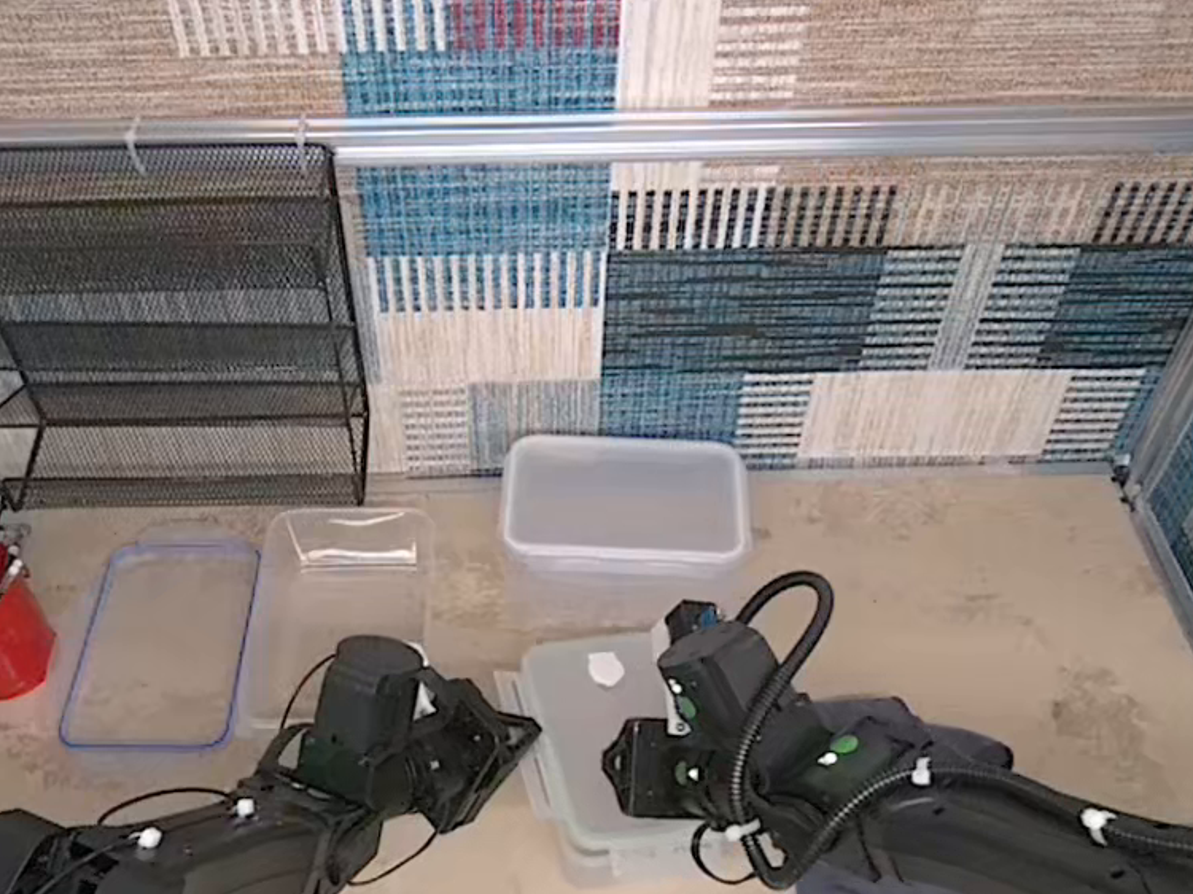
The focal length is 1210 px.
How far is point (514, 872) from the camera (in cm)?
96.7
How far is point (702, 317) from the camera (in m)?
1.130
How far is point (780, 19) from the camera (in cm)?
90.5
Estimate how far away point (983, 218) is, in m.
1.049
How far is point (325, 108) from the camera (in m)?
0.953
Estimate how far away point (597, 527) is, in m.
1.054
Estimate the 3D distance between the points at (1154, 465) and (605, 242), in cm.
62.2
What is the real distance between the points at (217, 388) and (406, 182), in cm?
29.0
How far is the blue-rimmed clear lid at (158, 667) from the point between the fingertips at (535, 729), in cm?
39.1
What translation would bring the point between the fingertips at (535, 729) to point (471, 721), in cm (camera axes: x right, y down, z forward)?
-4.6, -1.6, -9.6
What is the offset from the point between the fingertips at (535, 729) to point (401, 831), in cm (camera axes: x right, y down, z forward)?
-9.3, 5.8, -11.2
